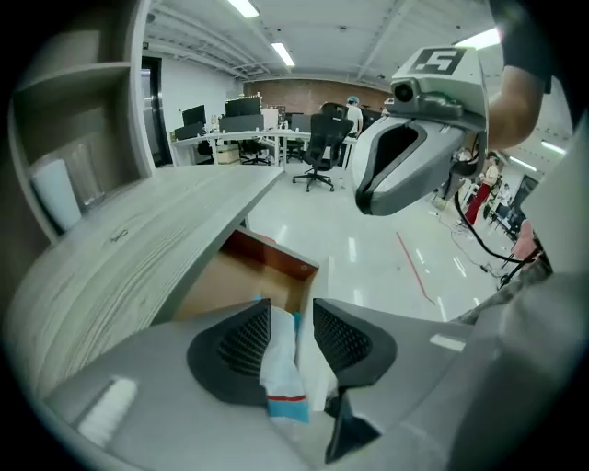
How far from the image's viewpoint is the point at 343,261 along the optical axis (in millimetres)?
1027

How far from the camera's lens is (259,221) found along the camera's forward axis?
136.1 cm

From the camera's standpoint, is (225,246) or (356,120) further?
(356,120)

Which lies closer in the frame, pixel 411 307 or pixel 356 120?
pixel 411 307

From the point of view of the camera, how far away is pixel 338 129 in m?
1.374

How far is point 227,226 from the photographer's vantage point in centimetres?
10.2

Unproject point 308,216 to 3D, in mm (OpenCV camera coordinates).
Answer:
(153, -157, 1465)

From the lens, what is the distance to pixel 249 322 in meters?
0.066

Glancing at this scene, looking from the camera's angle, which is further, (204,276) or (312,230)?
(312,230)

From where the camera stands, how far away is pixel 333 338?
73 millimetres

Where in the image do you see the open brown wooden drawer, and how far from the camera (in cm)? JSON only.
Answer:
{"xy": [247, 276], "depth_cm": 22.5}

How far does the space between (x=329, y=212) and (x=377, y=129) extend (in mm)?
1468

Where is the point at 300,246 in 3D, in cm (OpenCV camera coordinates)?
(5.0, 12.3, 113.7)

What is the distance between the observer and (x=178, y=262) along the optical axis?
0.229ft

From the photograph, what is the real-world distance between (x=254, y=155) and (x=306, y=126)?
1777 mm

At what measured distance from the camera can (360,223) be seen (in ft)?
4.668

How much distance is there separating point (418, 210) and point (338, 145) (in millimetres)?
1642
